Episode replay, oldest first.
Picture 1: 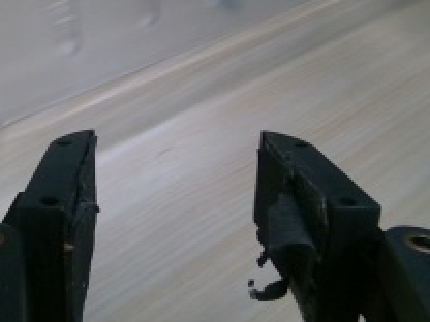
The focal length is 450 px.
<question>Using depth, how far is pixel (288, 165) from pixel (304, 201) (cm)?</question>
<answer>approx 0.9cm</answer>
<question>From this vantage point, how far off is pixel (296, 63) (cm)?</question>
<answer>That's 24.8cm.</answer>
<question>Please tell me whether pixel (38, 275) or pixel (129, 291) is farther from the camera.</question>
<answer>I think pixel (129, 291).</answer>
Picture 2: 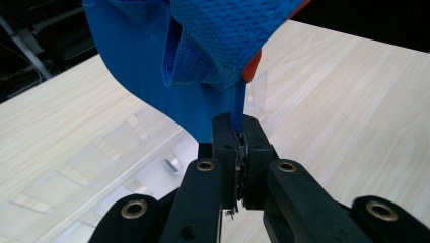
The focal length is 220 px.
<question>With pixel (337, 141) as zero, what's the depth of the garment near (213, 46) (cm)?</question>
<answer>My estimate is -18.8cm.</answer>
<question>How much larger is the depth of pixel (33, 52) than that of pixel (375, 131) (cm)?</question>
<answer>That's about 103.2cm.</answer>
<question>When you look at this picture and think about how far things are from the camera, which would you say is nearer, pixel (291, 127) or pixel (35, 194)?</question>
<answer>Should be pixel (35, 194).</answer>
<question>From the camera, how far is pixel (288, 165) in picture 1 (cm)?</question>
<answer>Roughly 9.4cm from the viewpoint.</answer>
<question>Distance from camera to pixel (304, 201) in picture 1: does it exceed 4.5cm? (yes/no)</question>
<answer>Yes.</answer>
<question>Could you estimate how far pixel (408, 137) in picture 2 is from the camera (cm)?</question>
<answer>Roughly 25.4cm.</answer>
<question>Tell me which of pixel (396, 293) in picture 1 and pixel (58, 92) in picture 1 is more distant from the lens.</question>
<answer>Pixel (58, 92) in picture 1 is deeper.</answer>
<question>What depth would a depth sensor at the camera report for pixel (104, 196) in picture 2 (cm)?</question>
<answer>Around 24.8cm.</answer>
